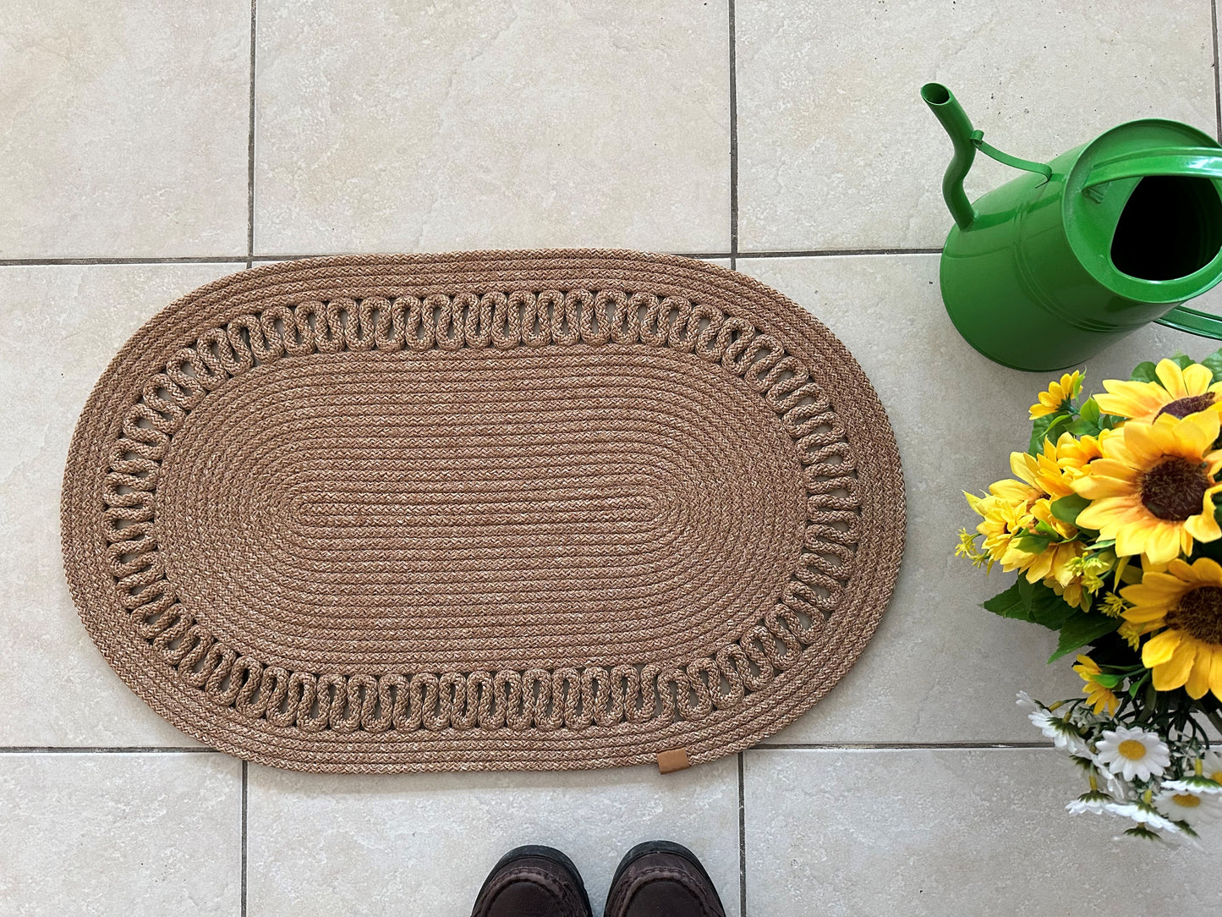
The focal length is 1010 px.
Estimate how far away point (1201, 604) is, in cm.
63.6
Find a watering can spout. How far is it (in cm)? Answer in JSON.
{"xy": [961, 150], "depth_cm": 75.9}
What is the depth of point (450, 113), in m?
0.927
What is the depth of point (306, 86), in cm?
93.0
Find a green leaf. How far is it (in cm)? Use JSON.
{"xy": [1082, 631], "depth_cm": 69.7}
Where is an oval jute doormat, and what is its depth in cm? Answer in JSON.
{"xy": [484, 513], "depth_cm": 90.5}
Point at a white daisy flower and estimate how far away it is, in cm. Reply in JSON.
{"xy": [1133, 754], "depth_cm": 69.1}
